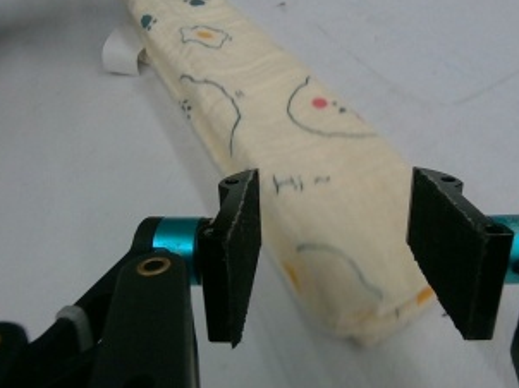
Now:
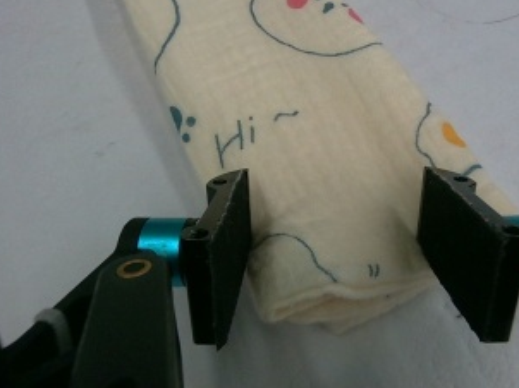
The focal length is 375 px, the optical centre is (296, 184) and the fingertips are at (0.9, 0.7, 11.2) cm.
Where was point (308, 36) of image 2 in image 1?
[330, 125]
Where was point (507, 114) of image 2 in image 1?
[478, 172]
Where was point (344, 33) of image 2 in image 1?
[355, 125]
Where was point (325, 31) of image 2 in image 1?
[342, 123]
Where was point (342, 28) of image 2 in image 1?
[354, 122]
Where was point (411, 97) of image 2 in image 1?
[402, 171]
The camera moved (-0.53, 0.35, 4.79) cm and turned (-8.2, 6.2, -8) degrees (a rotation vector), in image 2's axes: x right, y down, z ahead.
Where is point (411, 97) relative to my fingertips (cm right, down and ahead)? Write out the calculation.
In image 1: (402, 171)
Lens distortion: small
With the camera's turn undone = (402, 171) rotated by (8.2, -6.2, 8) degrees = (365, 130)
Disparity in x = 365 - 411 = -46 px
Pixels from centre = 365 - 296 = 69 px
Depth = (focal length × move right - pixels from centre × move ahead) / disparity = (375 × (-0.53) - 69 × 4.79) / (-46) = (-198.75 - 330.51) / (-46) = -529.26 / (-46) = 11.5 cm
Right of the camera = (x - centre x) × depth / focal length = (411 - 296) × 11.5 / 375 = 3.5 cm
Down from the camera = (y - centre y) × depth / focal length = (97 - 184) × 11.5 / 375 = -2.7 cm
Offset = (right, down, depth) - fingertips = (3.5, -2.7, 11.5) - (0.9, 0.7, 11.2) = (2.6, -3.4, 0.3) cm
Is that point where the fingertips would close? no
